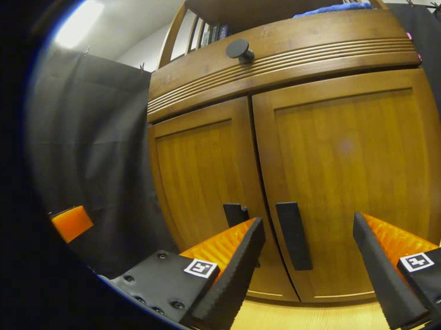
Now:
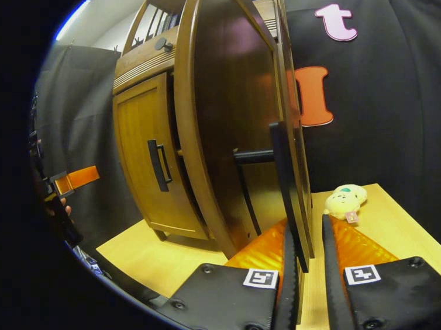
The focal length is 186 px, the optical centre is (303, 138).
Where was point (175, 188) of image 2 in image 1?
hidden
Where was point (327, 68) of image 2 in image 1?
hidden
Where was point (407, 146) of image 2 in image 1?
out of view
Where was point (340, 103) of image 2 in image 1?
hidden
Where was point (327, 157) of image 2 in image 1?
hidden
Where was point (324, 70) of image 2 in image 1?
hidden
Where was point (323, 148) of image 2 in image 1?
hidden
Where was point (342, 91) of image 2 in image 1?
hidden
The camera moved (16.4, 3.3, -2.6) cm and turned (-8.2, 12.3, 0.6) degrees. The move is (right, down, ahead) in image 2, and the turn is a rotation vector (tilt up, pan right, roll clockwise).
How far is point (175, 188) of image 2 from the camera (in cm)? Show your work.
Same point in image 1: hidden, so can't triangulate
Estimated depth: about 40.0 cm
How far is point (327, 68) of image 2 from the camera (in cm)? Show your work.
Same point in image 1: hidden, so can't triangulate
Estimated depth: about 87.8 cm
